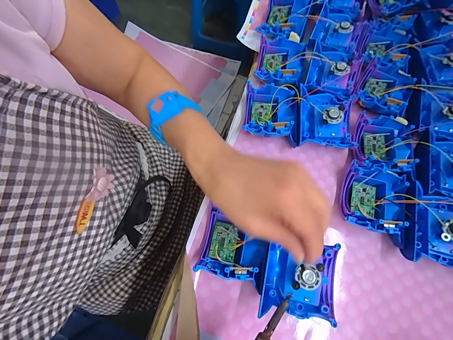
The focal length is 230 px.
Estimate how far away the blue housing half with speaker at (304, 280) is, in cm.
25.8
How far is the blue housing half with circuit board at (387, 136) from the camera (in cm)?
32.7
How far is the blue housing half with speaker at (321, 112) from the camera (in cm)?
33.8
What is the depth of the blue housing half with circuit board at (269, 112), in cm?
34.0
